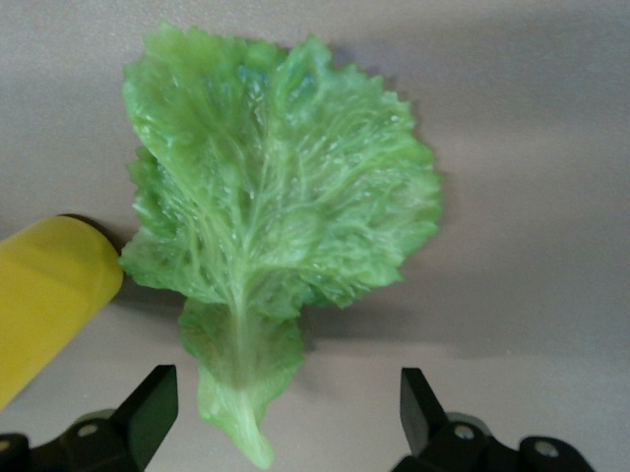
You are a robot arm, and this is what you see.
horizontal and vertical fingertip correction for the bottle near [60, 269] = left 9.0cm, then up 4.9cm
move to the lettuce near [285, 179] in tool frame = left 0.0cm, then up 8.3cm, then back 2.2cm
